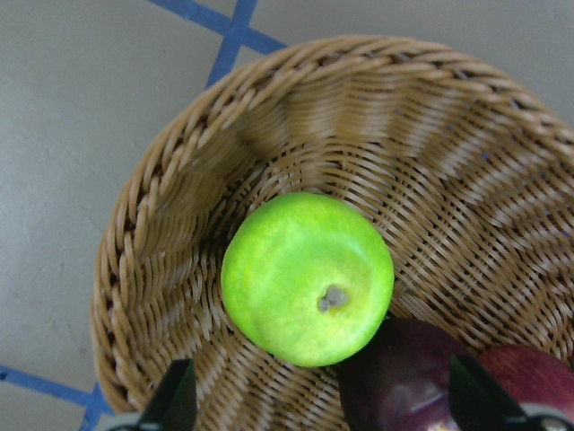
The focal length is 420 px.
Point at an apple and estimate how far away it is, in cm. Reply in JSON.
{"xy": [308, 274], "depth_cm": 18.0}
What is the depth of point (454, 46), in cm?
23.5
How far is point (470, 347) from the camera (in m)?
0.261
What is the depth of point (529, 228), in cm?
23.9
